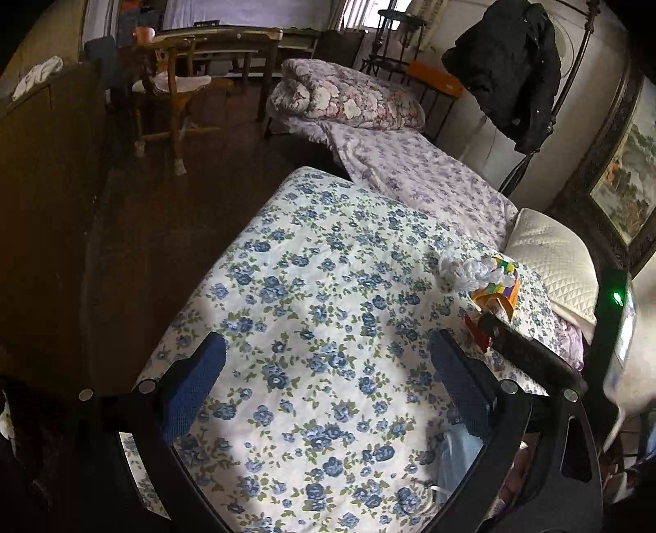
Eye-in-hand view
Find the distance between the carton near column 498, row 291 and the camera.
24.8 centimeters

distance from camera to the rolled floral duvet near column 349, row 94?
98.9 centimeters

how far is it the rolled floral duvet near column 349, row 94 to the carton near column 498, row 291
110.8 centimeters

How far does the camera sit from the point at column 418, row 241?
32.1 centimeters

